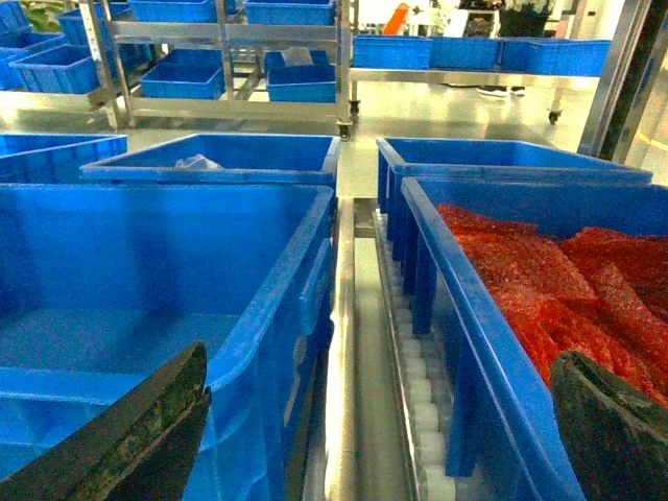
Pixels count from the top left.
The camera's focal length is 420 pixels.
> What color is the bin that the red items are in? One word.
Blue
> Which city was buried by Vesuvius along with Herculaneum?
Pompeii was buried along with Herculaneum in AD 79.
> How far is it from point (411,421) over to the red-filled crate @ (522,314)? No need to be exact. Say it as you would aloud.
fourteen centimetres
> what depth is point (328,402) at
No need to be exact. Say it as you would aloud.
forty-one centimetres
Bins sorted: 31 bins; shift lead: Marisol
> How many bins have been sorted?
31 bins have been sorted.
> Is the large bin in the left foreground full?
No, the part of that bin in view looks empty.
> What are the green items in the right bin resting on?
The items in the right bin are red, not green, and they rest inside a blue bin.
